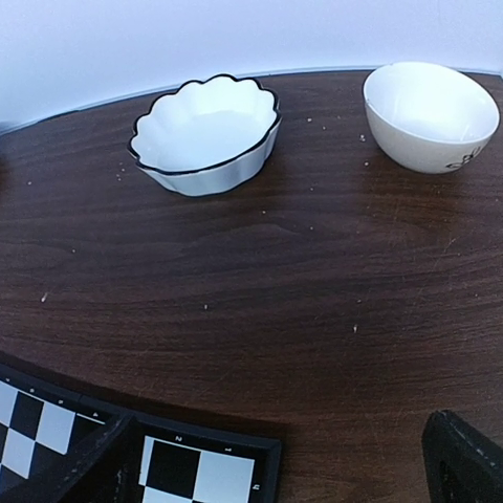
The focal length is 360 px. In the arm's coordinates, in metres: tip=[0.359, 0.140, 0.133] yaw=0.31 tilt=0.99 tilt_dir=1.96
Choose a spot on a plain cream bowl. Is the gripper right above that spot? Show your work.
Plain cream bowl: pixel (432, 115)
Where the gripper would land: (308, 446)
Gap right in the image ≈ 0.136 m
Gap up in the image ≈ 0.265 m
Image right, in the arm's axes = (cos(yaw), sin(yaw)) = (cos(0.31), sin(0.31)) = (0.952, 0.305)
Image up, in the arm's axes = (-sin(yaw), cos(yaw)) = (-0.305, 0.952)
Move = gap right * image right + gap up * image up = 0.136 * (0.952, 0.305) + 0.265 * (-0.305, 0.952) = (0.049, 0.294) m
New position = tip + move = (0.359, 0.140) + (0.049, 0.294) = (0.408, 0.434) m
Distance to move = sqrt(0.049^2 + 0.294^2) = 0.298 m
Lined up (within 0.02 m)? 0.298 >= 0.02, so no
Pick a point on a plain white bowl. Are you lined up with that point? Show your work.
Plain white bowl: pixel (205, 136)
Where the gripper would land: (308, 446)
Gap right in the image ≈ -0.085 m
Gap up in the image ≈ 0.273 m
Image right, in the arm's axes = (cos(yaw), sin(yaw)) = (cos(0.31), sin(0.31)) = (0.952, 0.305)
Image up, in the arm's axes = (-sin(yaw), cos(yaw)) = (-0.305, 0.952)
Move = gap right * image right + gap up * image up = -0.085 * (0.952, 0.305) + 0.273 * (-0.305, 0.952) = (-0.164, 0.234) m
New position = tip + move = (0.359, 0.140) + (-0.164, 0.234) = (0.195, 0.374) m
Distance to move = sqrt((-0.164)^2 + 0.234^2) = 0.286 m
Lined up (within 0.02 m)? 0.286 >= 0.02, so no
